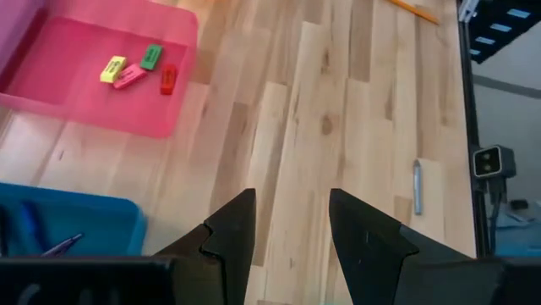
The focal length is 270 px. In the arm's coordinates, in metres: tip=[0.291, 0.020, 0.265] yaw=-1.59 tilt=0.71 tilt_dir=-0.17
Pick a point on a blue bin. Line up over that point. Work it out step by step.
Blue bin: at (73, 213)
Spot straight below the gripper: (254, 239)
Gap right in the picture ≈ -0.234 m
Gap up in the picture ≈ 0.031 m
Picture right, in the arm's axes = (cos(yaw), sin(yaw)) = (cos(-1.59), sin(-1.59)) = (-0.019, -1.000)
Picture up, in the arm's axes = (-sin(yaw), cos(yaw)) = (1.000, -0.019)
Move = gap right * picture right + gap up * picture up = -0.234 * (-0.019, -1.000) + 0.031 * (1.000, -0.019) = (0.035, 0.233) m
Goal = tip + move = (0.291, 0.020) + (0.035, 0.233) = (0.326, 0.253) m
Length of the move = sqrt(0.035^2 + 0.233^2) = 0.236 m
Lined up before the move (within 0.02 m)? 0.236 >= 0.02, so no
